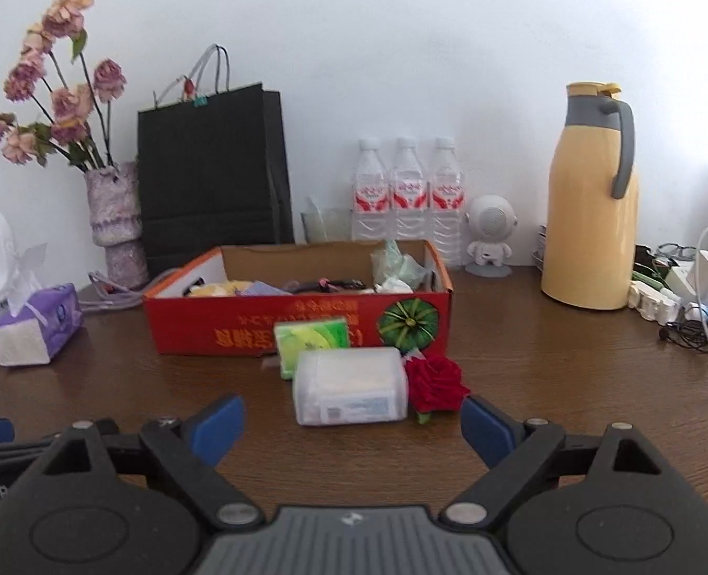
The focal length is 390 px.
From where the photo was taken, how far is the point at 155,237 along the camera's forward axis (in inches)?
24.27

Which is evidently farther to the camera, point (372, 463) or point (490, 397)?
point (490, 397)

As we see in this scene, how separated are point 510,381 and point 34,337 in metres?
0.55

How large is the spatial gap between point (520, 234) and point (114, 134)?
2.754ft

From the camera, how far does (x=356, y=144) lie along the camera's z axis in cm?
64.5

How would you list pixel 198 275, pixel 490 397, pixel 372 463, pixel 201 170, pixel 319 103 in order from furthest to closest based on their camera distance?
pixel 319 103 → pixel 201 170 → pixel 198 275 → pixel 490 397 → pixel 372 463

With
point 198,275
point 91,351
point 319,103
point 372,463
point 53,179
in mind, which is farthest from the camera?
point 53,179

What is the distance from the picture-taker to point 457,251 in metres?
0.65

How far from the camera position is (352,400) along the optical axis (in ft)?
0.90

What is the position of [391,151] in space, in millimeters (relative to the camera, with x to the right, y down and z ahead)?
(64, -229, 628)

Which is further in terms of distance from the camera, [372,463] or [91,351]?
[91,351]

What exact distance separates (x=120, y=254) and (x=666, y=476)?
783 millimetres

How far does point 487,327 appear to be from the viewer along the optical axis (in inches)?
17.34

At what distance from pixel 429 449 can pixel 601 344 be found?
0.862 feet

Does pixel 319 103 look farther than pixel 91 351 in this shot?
Yes

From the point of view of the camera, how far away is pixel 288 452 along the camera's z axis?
0.26 meters

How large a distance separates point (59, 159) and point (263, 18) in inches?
22.36

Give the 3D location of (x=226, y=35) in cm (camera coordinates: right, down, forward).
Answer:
(-23.8, -47.6, 59.1)

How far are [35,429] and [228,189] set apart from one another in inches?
17.37

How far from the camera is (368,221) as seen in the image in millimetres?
632

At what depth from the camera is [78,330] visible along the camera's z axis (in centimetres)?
48.5

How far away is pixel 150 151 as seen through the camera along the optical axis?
57.3cm

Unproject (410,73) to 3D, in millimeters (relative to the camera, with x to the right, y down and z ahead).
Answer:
(97, -370, 594)
